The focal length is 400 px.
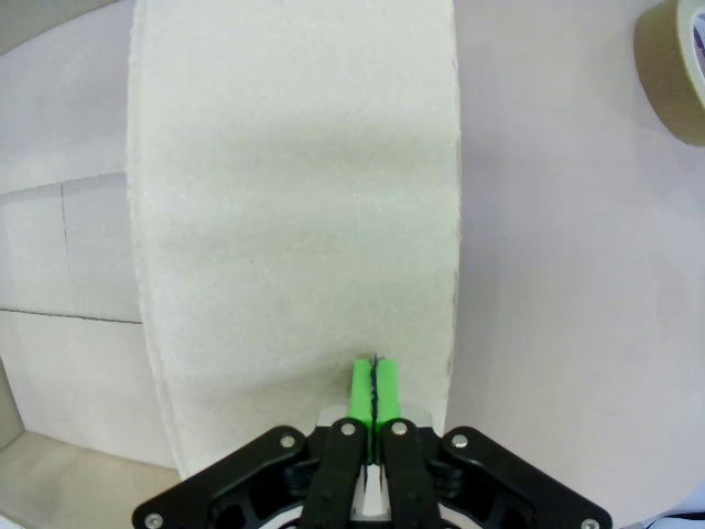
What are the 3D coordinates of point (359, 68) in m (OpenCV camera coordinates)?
(0.002, -0.064, 0.110)

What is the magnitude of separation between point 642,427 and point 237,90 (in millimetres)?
357

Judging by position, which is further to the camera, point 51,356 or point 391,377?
point 51,356

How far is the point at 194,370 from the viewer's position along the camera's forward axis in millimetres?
128

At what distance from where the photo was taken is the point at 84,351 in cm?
23.6

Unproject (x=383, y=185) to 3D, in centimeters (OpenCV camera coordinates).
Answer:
(1.0, -2.7, 11.9)

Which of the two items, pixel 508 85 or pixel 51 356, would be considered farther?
pixel 51 356

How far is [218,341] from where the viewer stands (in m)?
0.13

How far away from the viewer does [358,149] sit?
0.380 ft

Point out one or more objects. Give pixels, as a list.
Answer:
- brown tape roll (674, 66)

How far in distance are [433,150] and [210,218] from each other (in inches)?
2.88

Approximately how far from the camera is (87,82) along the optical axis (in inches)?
7.65

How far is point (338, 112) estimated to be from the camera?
11.3 centimetres

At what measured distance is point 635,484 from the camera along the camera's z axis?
257 mm

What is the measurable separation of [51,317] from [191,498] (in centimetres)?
24.8

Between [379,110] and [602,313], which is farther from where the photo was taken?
[602,313]

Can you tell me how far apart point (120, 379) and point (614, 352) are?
350 mm

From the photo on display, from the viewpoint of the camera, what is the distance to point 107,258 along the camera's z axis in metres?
0.22
